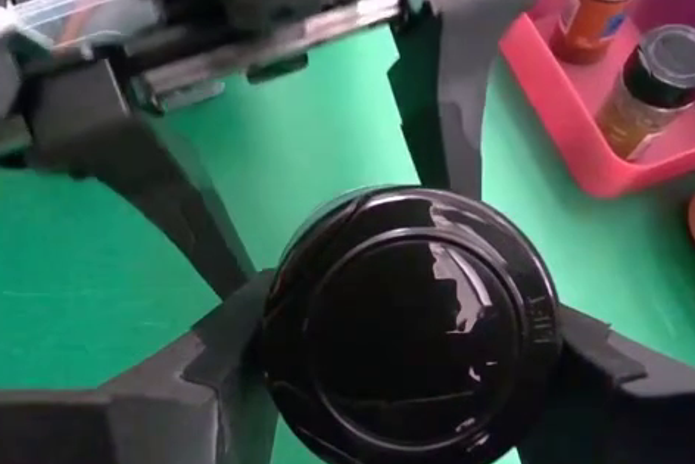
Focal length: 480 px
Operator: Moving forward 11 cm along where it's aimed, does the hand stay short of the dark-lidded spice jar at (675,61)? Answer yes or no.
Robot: Yes.
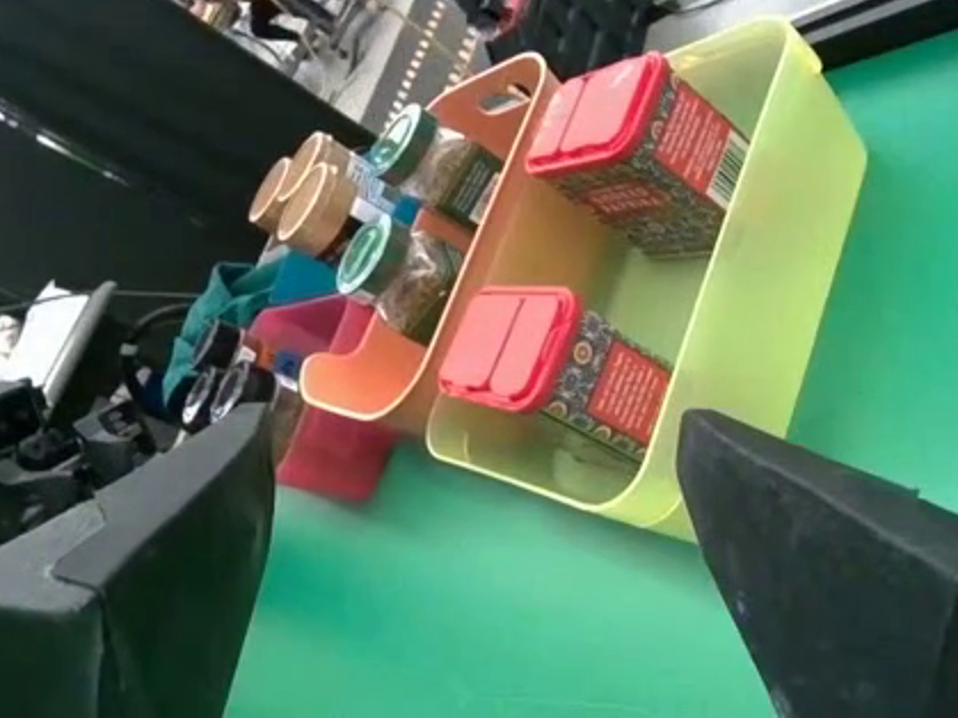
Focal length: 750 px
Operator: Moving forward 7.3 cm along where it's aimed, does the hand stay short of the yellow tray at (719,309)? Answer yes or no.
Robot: Yes.
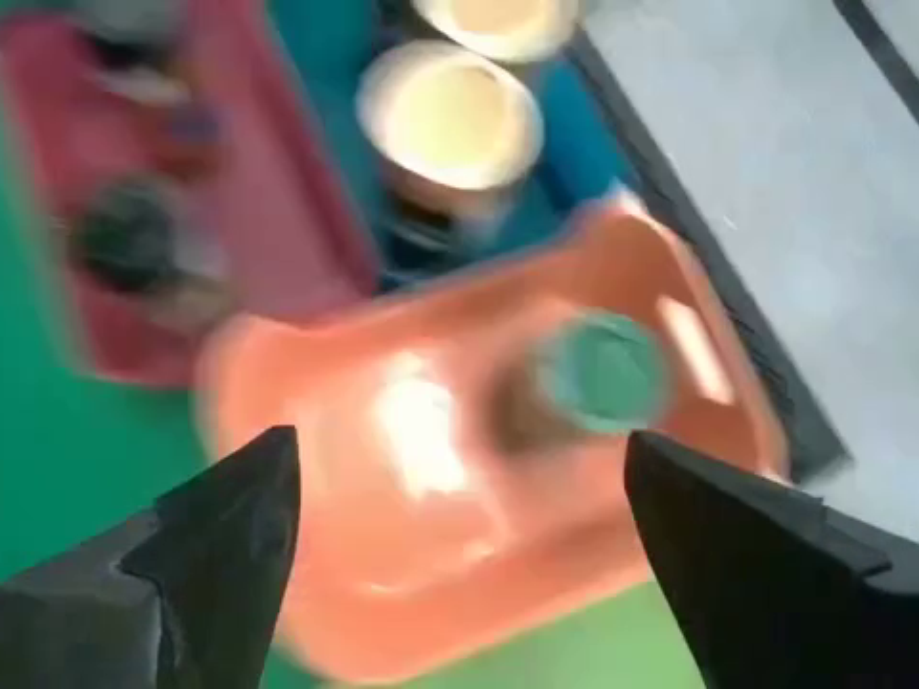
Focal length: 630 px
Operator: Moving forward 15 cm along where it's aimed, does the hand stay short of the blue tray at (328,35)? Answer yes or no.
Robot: Yes.
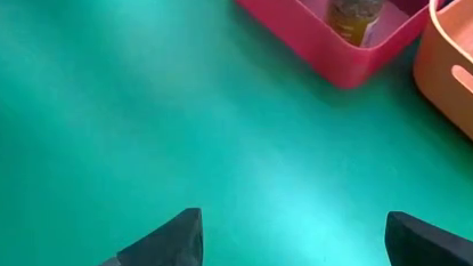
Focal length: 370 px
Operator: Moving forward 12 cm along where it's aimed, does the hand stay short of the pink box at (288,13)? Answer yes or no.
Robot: Yes.
